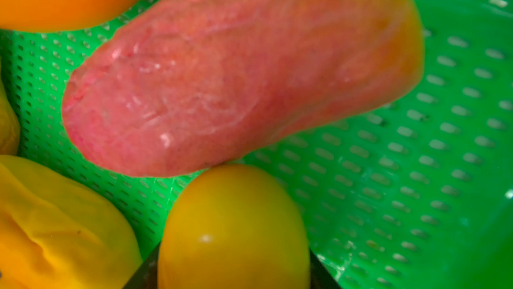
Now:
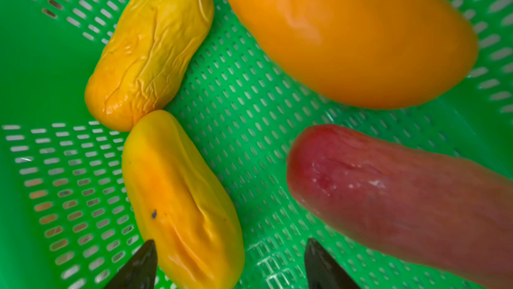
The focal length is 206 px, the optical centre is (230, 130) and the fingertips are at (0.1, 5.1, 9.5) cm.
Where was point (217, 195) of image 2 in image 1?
[62, 210]
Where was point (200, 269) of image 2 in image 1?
out of view
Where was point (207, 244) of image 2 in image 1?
[51, 273]
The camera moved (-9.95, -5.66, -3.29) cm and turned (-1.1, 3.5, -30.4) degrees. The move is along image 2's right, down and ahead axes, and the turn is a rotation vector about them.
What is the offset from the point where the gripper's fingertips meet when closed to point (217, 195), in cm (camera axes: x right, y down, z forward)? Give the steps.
Same point in image 1: (62, 210)
Lens distortion: small
Corrected for the turn = (62, 210) rotated by (1.1, -3.5, 30.4) degrees = (23, 106)
Shift in x = 23 - 217 = -194 px
Pixels from centre = 23 - 230 = -207 px
Depth = (focal length * move right - pixels from centre * move ahead) / shift = (206 * (-9.95) - (-207) * (-3.29)) / (-194) = (-2049.7 - 681.03) / (-194) = -2730.73 / (-194) = 14.1 cm
Right of the camera ~ -0.9 cm
Down from the camera ~ 4.1 cm
From the fingertips = (right, down, depth) - fingertips = (-0.9, 4.1, 14.1) - (0.1, 5.1, 9.5) = (-1.0, -1.0, 4.6) cm
Is that point where the fingertips would close? no
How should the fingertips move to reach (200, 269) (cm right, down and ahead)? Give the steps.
Same point in image 1: out of view, so can't triangulate
Estimated depth ~ 12.8 cm
Right of the camera ~ -1.8 cm
Down from the camera ~ 8.1 cm
From the fingertips = (right, down, depth) - fingertips = (-1.8, 8.1, 12.8) - (0.1, 5.1, 9.5) = (-1.9, 3.0, 3.3) cm
Is that point where the fingertips would close? no
